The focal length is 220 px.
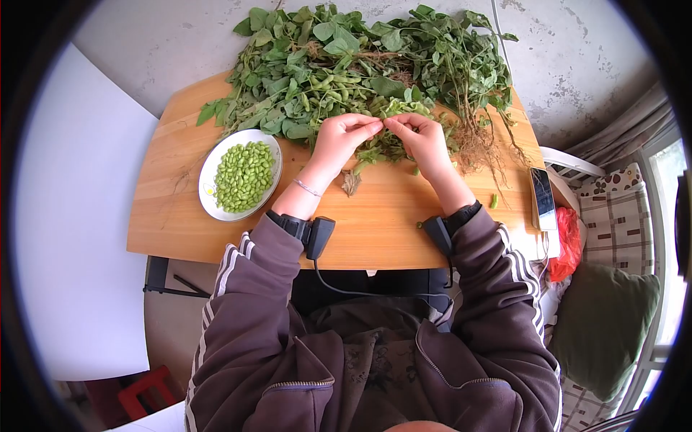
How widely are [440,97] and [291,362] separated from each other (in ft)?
1.900

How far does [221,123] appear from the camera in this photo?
44.5 centimetres

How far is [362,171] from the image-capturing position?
40.4 cm

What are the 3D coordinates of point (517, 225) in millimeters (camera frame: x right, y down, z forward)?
(348, -3, 382)

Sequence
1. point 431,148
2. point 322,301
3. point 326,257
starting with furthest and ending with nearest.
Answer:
point 322,301 → point 326,257 → point 431,148

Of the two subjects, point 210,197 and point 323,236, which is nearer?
point 323,236

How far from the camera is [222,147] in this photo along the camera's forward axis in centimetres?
40.8

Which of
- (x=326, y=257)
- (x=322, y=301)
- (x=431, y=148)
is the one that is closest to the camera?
(x=431, y=148)

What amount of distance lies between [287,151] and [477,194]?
393mm

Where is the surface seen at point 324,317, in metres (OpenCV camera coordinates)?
(-0.066, 0.196, 0.445)

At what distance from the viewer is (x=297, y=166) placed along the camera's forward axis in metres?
0.422

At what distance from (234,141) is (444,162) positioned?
428 mm

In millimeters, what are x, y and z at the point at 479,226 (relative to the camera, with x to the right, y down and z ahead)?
(191, 0, 304)

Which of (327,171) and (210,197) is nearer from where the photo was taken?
(327,171)

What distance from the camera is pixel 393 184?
15.77 inches

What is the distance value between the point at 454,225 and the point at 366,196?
6.38 inches

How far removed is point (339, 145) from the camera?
1.034 feet

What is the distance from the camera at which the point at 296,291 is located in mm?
559

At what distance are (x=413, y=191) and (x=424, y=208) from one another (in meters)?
0.039

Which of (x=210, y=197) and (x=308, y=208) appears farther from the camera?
(x=210, y=197)

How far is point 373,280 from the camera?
58.5cm

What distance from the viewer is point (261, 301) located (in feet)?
0.911

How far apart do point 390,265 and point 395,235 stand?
52mm
